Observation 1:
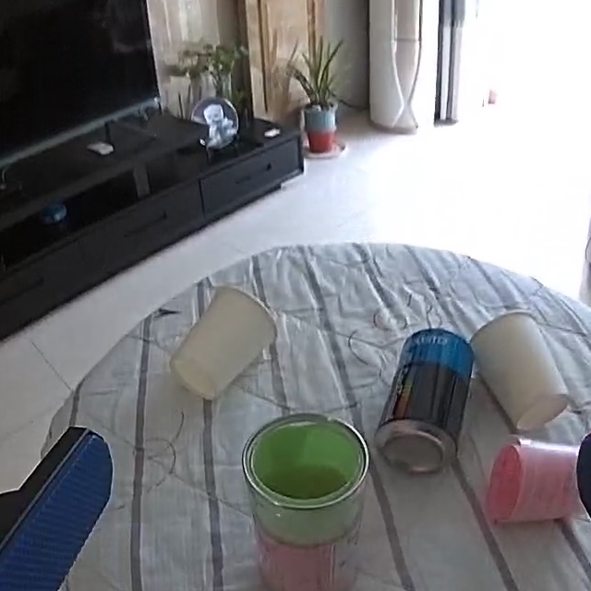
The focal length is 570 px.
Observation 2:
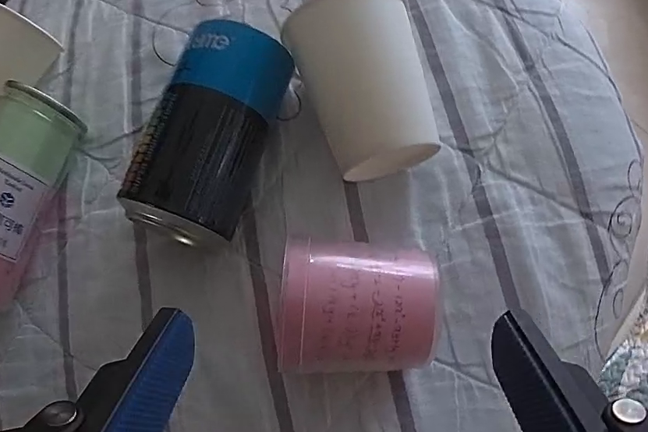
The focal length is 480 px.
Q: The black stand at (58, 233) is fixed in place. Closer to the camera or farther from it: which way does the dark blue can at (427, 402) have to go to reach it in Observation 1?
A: Farther
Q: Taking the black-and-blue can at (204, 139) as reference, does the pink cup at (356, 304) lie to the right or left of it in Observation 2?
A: Right
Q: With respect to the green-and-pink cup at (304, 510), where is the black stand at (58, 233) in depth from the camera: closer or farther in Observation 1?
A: Farther
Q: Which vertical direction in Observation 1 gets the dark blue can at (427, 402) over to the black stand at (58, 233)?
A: Up
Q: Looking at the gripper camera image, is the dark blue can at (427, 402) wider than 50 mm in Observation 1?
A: Yes
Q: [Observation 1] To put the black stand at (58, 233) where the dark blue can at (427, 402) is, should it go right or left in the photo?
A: Right
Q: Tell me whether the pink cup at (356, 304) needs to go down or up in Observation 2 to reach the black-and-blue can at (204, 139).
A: Up
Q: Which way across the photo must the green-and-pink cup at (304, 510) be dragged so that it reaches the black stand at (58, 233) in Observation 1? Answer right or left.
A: Left
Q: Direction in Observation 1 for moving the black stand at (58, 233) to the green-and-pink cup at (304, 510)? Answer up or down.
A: Down
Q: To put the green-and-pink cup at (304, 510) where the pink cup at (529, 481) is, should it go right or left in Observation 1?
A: Right
